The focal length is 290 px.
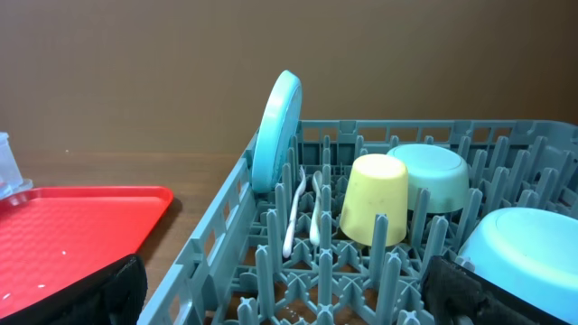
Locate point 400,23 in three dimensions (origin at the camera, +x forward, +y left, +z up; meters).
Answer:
(0.512, -0.201, 0.243)

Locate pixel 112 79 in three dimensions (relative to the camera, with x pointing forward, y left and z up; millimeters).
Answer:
(620, 371, 175)

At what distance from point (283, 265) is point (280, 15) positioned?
1.416 ft

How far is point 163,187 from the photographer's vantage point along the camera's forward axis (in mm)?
494

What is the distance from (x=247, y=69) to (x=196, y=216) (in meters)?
0.302

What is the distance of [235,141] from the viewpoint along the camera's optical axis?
2.123ft

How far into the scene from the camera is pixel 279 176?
0.408 metres

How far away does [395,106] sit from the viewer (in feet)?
1.886

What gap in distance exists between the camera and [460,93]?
550 mm

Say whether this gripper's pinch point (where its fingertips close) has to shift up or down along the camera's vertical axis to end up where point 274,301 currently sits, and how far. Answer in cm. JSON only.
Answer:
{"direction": "down", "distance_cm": 9.2}

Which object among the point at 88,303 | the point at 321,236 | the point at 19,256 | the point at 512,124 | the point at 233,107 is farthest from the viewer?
the point at 233,107

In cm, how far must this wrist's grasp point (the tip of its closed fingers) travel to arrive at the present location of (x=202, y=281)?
18.2

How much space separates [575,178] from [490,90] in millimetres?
200

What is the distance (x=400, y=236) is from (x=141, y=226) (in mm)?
353

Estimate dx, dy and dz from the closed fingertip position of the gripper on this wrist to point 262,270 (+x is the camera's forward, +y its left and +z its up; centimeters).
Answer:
(14.8, 2.0, -5.5)

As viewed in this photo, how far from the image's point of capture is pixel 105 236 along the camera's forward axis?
1.328 ft

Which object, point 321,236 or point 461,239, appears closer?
point 321,236

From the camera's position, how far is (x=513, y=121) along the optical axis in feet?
1.562

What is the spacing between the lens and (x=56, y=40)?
0.597 m

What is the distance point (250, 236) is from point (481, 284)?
0.321 m

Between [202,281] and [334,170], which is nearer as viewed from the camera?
[202,281]

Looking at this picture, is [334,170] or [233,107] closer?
[334,170]

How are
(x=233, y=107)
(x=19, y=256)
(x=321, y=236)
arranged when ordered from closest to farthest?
1. (x=321, y=236)
2. (x=19, y=256)
3. (x=233, y=107)

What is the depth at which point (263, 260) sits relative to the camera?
23.8 centimetres

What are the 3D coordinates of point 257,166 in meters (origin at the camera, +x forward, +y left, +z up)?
(0.363, 0.035, -0.006)

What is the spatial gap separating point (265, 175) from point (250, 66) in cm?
29.0

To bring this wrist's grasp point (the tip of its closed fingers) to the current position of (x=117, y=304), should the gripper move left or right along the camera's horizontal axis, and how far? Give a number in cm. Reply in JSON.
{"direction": "left", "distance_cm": 4.6}
